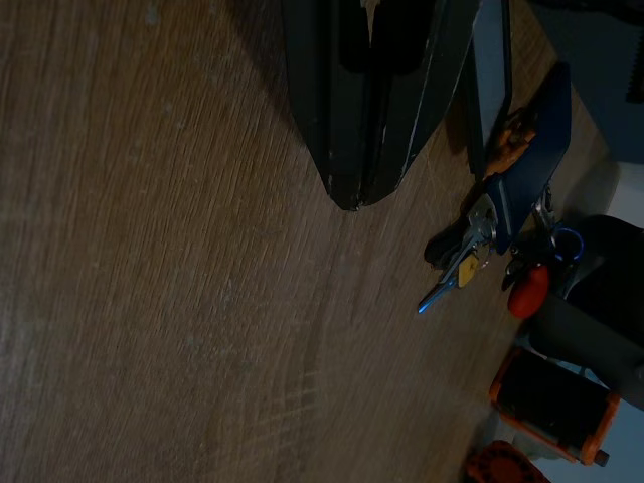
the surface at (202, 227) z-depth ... 111 millimetres.
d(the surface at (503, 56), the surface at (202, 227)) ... 145 millimetres.
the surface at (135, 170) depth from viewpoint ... 94 millimetres.
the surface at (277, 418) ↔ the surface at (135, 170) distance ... 115 millimetres.
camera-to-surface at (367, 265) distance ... 171 millimetres.
